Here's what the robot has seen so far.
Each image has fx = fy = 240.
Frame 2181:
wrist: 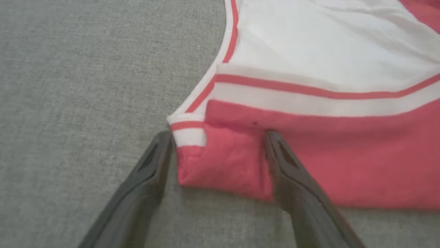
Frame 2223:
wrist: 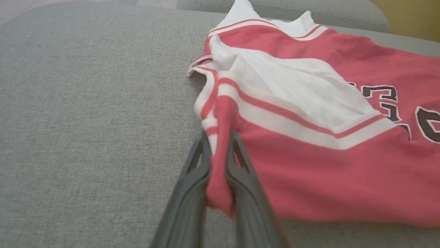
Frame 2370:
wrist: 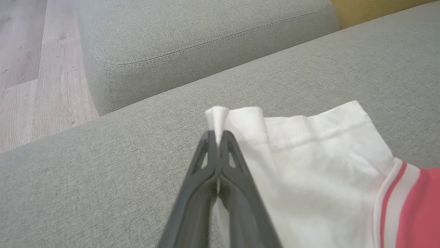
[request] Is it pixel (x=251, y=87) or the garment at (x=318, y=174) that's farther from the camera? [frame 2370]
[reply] pixel (x=251, y=87)
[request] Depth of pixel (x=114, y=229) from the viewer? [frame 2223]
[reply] ~5.0 in
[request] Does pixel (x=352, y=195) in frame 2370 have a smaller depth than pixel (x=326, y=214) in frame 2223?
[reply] nope
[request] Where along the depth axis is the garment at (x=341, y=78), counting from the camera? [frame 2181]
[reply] ~4.9 in
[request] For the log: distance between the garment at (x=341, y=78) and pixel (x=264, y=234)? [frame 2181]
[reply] ~3.5 in
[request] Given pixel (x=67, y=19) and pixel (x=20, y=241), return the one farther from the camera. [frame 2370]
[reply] pixel (x=67, y=19)
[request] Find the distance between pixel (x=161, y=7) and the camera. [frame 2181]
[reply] ~5.7 in
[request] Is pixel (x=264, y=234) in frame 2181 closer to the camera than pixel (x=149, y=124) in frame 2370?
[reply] yep
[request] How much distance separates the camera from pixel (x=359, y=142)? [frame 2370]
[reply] ~7.1 in
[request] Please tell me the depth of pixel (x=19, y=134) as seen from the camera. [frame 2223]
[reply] ~6.2 in
